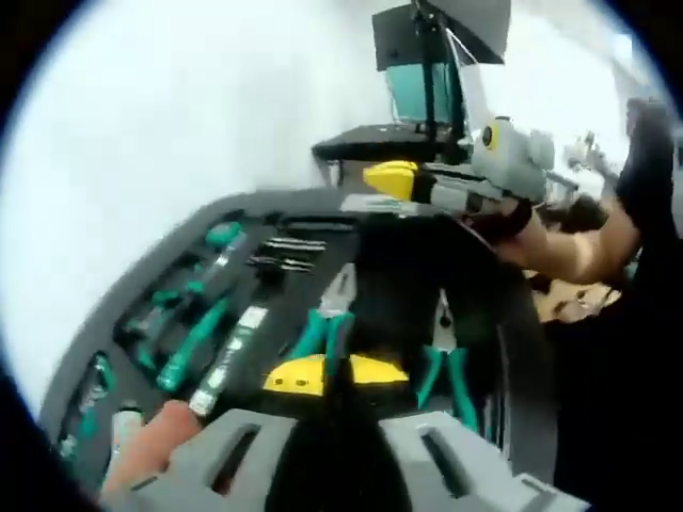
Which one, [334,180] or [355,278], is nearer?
[355,278]

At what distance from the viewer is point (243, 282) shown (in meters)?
0.208

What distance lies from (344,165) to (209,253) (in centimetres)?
105.9

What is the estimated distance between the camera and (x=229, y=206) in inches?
17.90

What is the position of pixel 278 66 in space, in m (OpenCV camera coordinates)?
(-0.287, -0.802, 0.678)

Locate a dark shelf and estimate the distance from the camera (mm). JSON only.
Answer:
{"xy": [375, 140], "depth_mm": 994}

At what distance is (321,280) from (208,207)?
46.8cm

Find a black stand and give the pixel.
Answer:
(428, 64)

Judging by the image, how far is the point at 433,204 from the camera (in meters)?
0.189

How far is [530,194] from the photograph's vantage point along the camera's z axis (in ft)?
0.506

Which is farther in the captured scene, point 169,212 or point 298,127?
point 298,127

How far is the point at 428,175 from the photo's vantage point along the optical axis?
0.612ft

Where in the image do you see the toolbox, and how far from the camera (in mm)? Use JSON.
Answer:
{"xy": [321, 310], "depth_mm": 163}

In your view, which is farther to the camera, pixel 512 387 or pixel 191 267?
pixel 191 267

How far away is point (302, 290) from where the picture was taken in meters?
0.190

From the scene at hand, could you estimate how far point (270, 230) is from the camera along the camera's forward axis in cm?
28.5

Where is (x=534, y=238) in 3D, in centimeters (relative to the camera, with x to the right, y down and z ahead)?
(20.1, -1.8, 17.8)

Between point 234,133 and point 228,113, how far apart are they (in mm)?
75

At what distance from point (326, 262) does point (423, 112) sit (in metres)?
0.836

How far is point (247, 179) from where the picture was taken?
70.1cm
